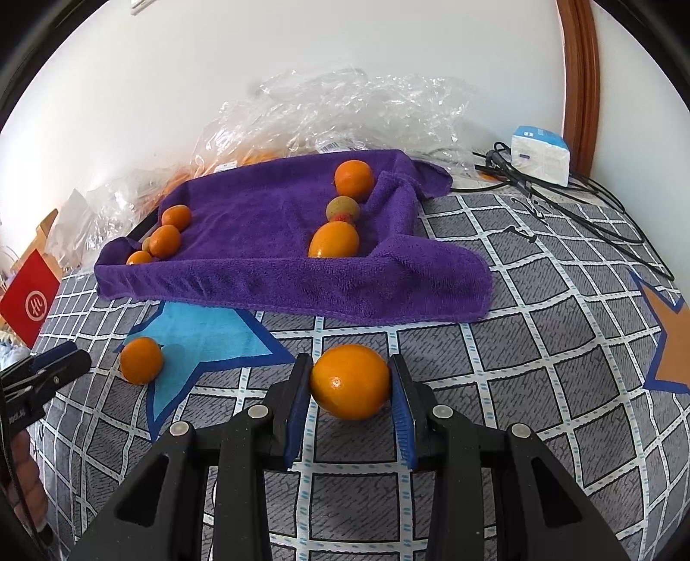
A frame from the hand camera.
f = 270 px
Query: Estimate the true distance between the surface at (355, 105) and the surface at (141, 375). Roughly is fine.
Result: 0.39 metres
Query: How far into the scene is the surface at (164, 277), counting from the camera? Roughly is fine.
Result: 0.17 metres
Query: which of the surface at (572, 331) and the surface at (211, 193) does the camera see from farther away
Result: The surface at (211, 193)
Query: how far apart the surface at (572, 331) and the surface at (390, 396)
Roughly is fine.
Result: 0.12 metres
Query: From the camera's viewpoint, is the surface at (355, 105) closer in than the surface at (390, 396)?
Result: No
Query: depth of the surface at (398, 298)
Roughly is fine.
Result: 0.14 metres
Query: How much distance separates the camera from the surface at (141, 375)? Roughly is fine.
Result: 0.13 metres
